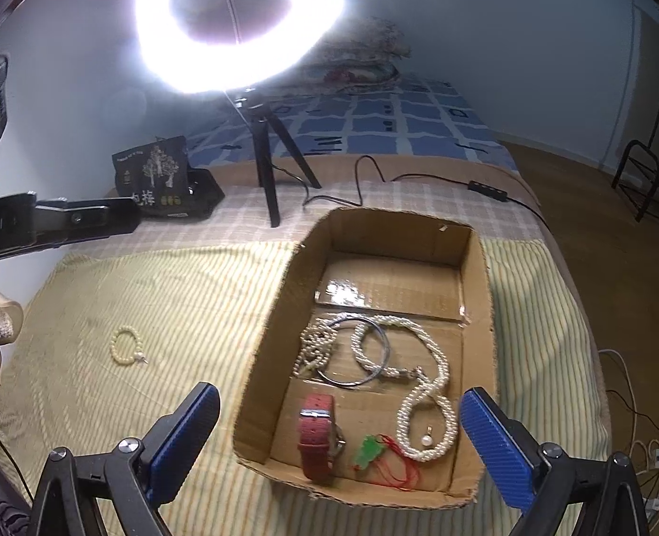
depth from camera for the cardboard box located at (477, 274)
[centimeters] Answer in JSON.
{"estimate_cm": 25.1}
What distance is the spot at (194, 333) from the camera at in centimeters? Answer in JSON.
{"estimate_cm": 30.0}
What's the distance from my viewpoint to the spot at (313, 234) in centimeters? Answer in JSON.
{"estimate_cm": 29.9}
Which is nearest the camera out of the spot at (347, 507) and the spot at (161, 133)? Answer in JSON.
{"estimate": "spot at (347, 507)"}
